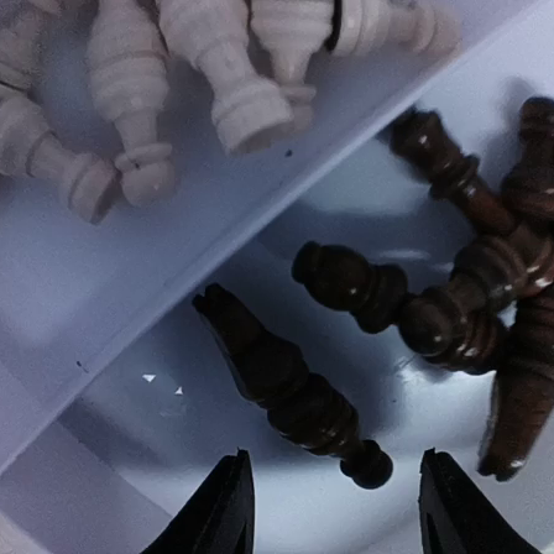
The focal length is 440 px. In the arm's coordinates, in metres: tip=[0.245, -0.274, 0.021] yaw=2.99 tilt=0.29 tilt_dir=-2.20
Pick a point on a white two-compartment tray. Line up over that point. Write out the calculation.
White two-compartment tray: at (45, 294)
Where the gripper would land: (333, 464)
Error right in the image ≈ -0.068 m
Error up in the image ≈ 0.043 m
Image right, in the arm's axes = (cos(yaw), sin(yaw)) = (cos(2.99), sin(2.99)) = (-0.989, 0.151)
Image up, in the arm's axes = (-sin(yaw), cos(yaw)) = (-0.151, -0.989)
Move = error right × image right + error up × image up = -0.068 × (-0.989, 0.151) + 0.043 × (-0.151, -0.989) = (0.061, -0.053) m
Target = tip + move = (0.245, -0.274) + (0.061, -0.053) = (0.306, -0.327) m
Length of the move = √(0.061² + (-0.053)²) = 0.081 m
Lined up already (within 0.02 m)? 0.081 ≥ 0.02, so no
